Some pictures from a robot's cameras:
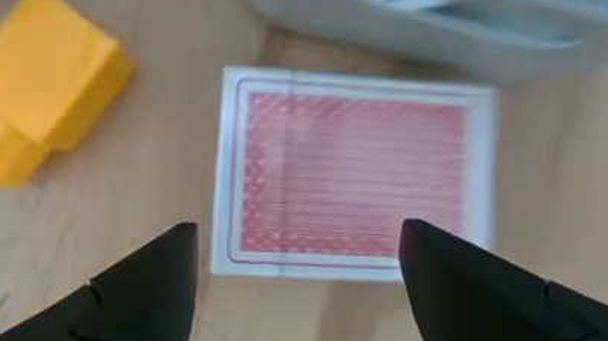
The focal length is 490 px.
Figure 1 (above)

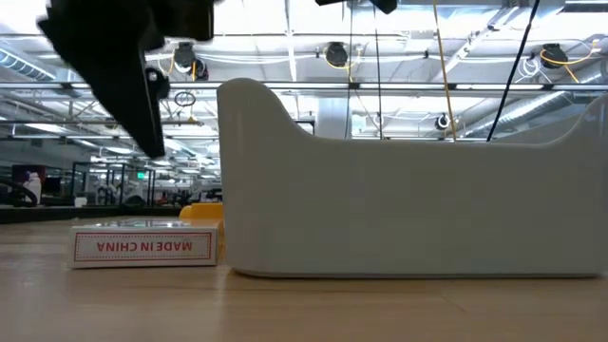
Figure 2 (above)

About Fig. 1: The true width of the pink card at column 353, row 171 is 6.5 cm.
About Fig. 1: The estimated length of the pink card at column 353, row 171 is 9.3 cm.
